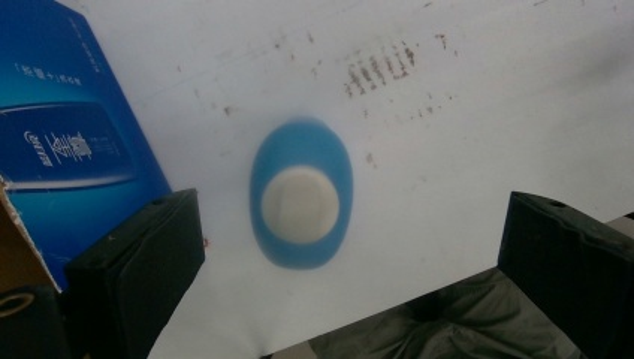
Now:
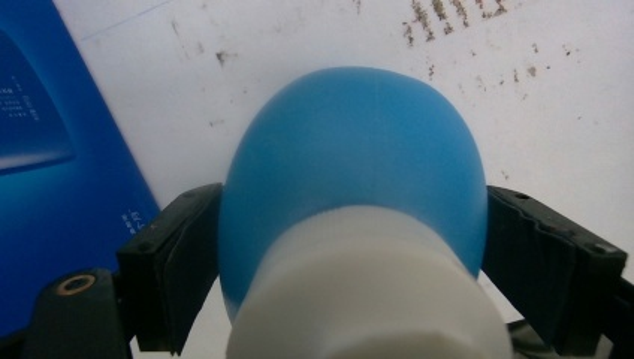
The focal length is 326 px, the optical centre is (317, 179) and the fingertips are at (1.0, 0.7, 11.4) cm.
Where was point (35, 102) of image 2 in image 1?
[117, 145]
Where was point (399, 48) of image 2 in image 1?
[344, 99]
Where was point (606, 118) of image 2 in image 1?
[481, 137]
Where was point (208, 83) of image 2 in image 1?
[219, 127]
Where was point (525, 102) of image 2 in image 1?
[428, 129]
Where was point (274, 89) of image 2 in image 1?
[264, 131]
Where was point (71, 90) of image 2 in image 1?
[131, 137]
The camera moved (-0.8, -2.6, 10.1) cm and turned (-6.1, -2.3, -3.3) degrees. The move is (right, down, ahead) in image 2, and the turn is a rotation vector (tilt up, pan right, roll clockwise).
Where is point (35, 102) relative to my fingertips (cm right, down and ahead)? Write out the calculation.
Match in image 1: (117, 145)
Lens distortion: small
Without the rotation = (117, 145) rotated by (6.1, 2.3, 3.3) degrees = (134, 99)
Shift in x = 134 - 35 = 99 px
Pixels from centre = 134 - 317 = -183 px
Depth = (focal length * move right - pixels from centre * move ahead) / shift = (326 * (-0.8) - (-183) * 10.1) / 99 = (-260.8 - (-1848.3)) / 99 = 1587.5 / 99 = 16.0 cm
Right of the camera ~ -14.0 cm
Down from the camera ~ -3.9 cm
Offset = (right, down, depth) - fingertips = (-14.0, -3.9, 16.0) - (1.0, 0.7, 11.4) = (-15.0, -4.6, 4.6) cm
Between the fingers? no
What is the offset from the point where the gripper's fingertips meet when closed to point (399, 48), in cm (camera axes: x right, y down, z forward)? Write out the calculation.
Match in image 1: (344, 99)
Lens distortion: small
Without the rotation = (344, 99) rotated by (6.1, 2.3, 3.3) degrees = (364, 63)
Shift in x = 364 - 399 = -35 px
Pixels from centre = 364 - 317 = 47 px
Depth = (focal length * move right - pixels from centre * move ahead) / shift = (326 * (-0.8) - 47 * 10.1) / (-35) = (-260.8 - 474.7) / (-35) = -735.5 / (-35) = 21.0 cm
Right of the camera = (x - centre x) * depth / focal length = (399 - 317) * 21.0 / 326 = 5.3 cm
Down from the camera = (y - centre y) * depth / focal length = (48 - 179) * 21.0 / 326 = -8.4 cm
Offset = (right, down, depth) - fingertips = (5.3, -8.4, 21.0) - (1.0, 0.7, 11.4) = (4.3, -9.1, 9.6) cm
Between the fingers? no
